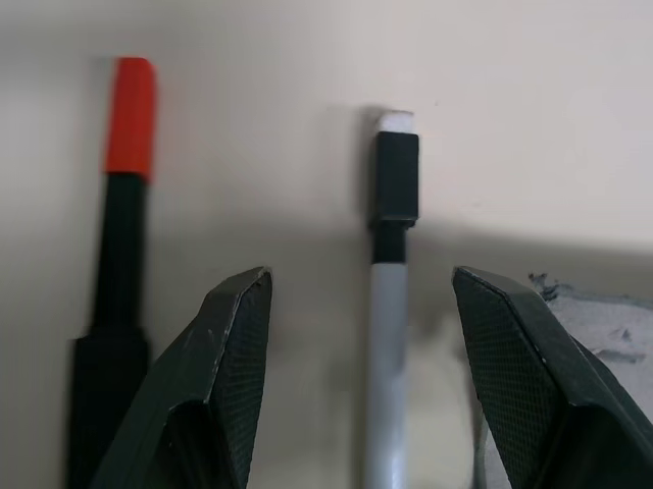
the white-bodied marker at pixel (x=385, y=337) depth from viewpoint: 4.0 inches
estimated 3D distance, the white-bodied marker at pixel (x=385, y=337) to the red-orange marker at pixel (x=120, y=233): 2.8 inches
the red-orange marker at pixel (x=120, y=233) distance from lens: 4.0 inches
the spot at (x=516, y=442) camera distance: 2.8 inches
